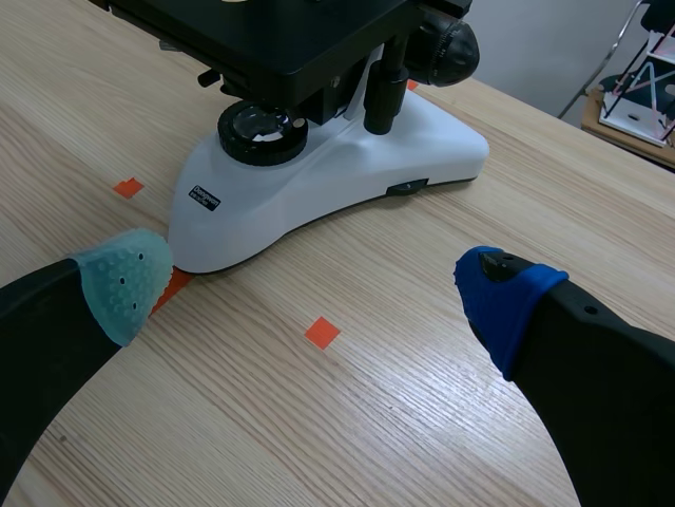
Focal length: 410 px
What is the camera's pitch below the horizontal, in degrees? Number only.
56

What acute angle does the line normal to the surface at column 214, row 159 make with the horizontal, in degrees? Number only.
61

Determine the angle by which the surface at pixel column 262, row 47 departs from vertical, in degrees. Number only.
88

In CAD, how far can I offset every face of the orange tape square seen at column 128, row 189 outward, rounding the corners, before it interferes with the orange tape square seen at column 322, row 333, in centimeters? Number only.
19.5

